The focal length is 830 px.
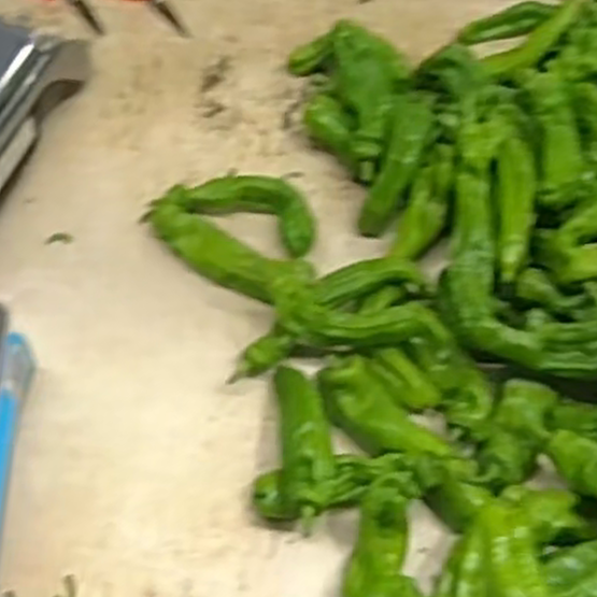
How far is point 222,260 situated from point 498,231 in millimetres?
237

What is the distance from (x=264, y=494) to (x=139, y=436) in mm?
120

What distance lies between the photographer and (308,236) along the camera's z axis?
772mm

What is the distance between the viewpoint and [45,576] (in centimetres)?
59.7

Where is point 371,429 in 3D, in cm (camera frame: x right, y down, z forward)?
(5.5, 10.2, 65.7)

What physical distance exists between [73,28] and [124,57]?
7.3 centimetres

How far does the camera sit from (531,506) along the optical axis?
611 mm

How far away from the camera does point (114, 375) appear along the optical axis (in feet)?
2.284

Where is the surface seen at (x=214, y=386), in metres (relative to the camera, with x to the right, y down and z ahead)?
(-0.071, 0.074, 0.690)

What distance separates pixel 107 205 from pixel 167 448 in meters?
0.265

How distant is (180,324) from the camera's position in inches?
28.44

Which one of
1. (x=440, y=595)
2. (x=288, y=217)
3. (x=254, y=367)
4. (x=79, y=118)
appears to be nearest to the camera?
(x=440, y=595)

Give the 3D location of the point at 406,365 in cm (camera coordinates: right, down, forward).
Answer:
(8.7, 5.5, 70.2)

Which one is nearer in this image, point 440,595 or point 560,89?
point 440,595

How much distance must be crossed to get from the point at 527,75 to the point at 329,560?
487mm

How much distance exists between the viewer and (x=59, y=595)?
1.940 feet

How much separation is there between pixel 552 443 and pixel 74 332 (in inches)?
15.67

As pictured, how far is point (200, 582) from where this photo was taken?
60.7 centimetres

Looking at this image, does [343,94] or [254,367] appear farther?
[343,94]

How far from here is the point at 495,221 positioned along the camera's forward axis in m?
0.730

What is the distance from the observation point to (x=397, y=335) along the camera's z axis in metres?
0.670

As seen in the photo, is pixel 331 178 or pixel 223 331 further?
pixel 331 178

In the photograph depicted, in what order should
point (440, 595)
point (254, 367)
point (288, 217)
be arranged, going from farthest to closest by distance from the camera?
1. point (288, 217)
2. point (254, 367)
3. point (440, 595)
